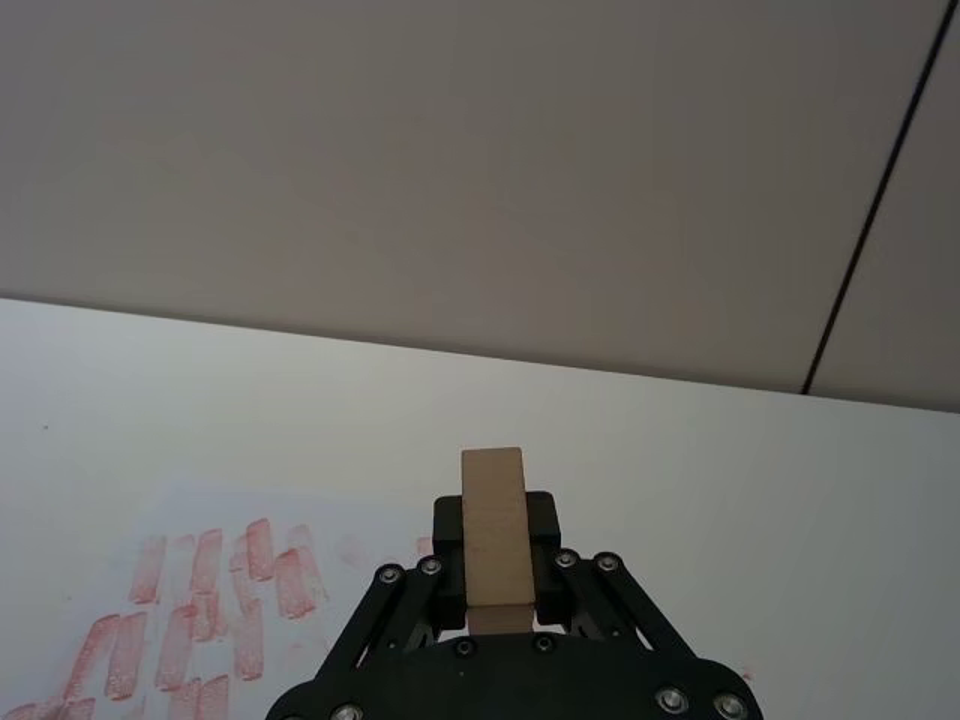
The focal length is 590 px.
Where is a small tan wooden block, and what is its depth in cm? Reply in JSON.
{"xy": [498, 563], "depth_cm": 15.6}
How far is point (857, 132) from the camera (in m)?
0.300
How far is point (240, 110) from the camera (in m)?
0.369
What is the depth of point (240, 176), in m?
0.396
